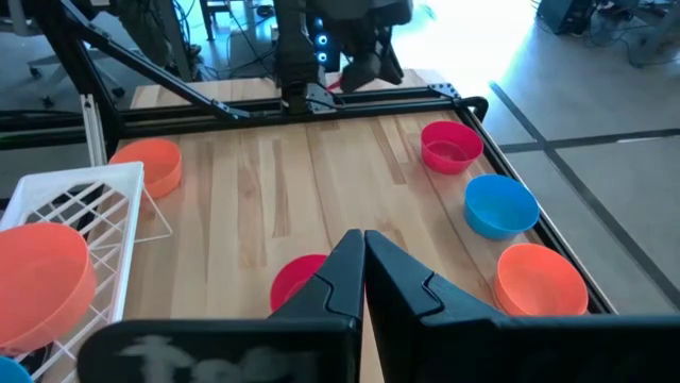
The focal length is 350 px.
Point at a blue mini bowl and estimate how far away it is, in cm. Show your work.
Position in the image: (502, 205)
Edges: (464, 207), (538, 207)
Size in the image = 538 - 464 = 74 px
Actual size ~ 11.9 cm
Distance from the camera = focal length * actual size / size in the image = 350 * 11.9 / 74 = 56.3 cm
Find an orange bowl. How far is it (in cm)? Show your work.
Position in the image: (48, 278)
Edges: (48, 222), (48, 343)
Size in the image = 343 - 222 = 121 px
Actual size ~ 11.0 cm
Distance from the camera = focal length * actual size / size in the image = 350 * 11.0 / 121 = 31.8 cm
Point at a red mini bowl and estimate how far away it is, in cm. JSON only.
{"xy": [452, 145], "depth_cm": 71.0}
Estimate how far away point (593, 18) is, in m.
3.179
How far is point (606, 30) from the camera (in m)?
3.052
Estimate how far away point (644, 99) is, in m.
2.511
